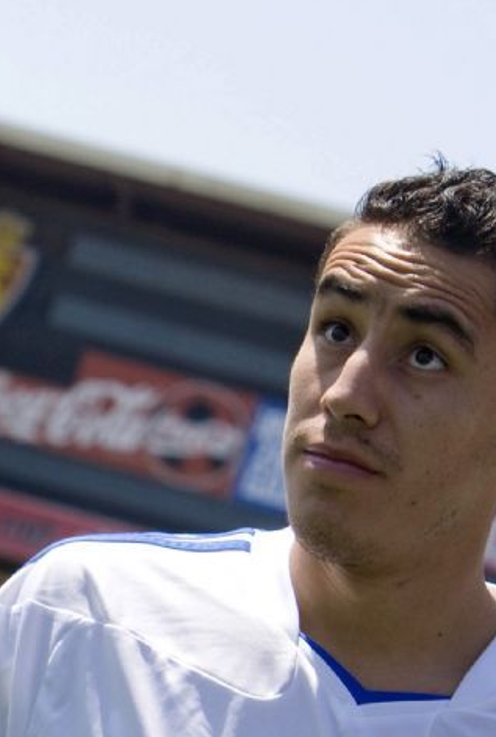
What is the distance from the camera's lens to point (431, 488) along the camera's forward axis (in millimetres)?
2919

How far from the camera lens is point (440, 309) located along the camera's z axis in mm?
2920

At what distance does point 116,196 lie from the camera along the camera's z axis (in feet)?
79.2

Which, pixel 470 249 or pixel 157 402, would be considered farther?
pixel 157 402

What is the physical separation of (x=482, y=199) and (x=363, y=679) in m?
0.70

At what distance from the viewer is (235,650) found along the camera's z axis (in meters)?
2.92

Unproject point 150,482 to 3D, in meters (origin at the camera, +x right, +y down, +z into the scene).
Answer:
(-1.05, 1.23, 23.19)

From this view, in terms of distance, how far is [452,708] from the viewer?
2.90m

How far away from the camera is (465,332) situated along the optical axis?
294 cm

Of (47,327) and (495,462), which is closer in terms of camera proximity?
(495,462)

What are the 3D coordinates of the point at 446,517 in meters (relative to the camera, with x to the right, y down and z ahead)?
(0.27, 0.20, 2.96)

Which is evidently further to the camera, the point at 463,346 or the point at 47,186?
the point at 47,186

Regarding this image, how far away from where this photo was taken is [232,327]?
23372mm

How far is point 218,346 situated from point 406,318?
20325mm

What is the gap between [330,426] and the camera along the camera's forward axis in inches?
112

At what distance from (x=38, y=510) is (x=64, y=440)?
44.0 inches

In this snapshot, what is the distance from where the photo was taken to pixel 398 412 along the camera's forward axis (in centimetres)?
288

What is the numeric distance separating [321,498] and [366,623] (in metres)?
0.22

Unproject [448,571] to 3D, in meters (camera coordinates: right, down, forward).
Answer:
(0.28, 0.28, 3.01)

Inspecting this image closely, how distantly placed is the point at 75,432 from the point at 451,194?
20.3 meters

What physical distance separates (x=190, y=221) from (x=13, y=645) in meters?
21.5
